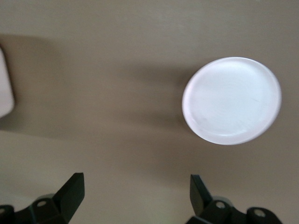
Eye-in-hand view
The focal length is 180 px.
1. The pink plate at (x=232, y=100) within 8.8 in of the fingers' ends?
No
2. What move in the plane perpendicular to the gripper's axis makes the tool tip face the box at (x=4, y=88) head-on?
Aiming the tool tip at the box at (x=4, y=88) without moving forward requires 13.1 in to the left and 3.4 in up.
3. Quick check: fingertips to the box at (x=4, y=88), along the approach axis, how far?
Moving straight along its axis, the tool tip reaches the level of the box at (x=4, y=88) after 10.9 in.
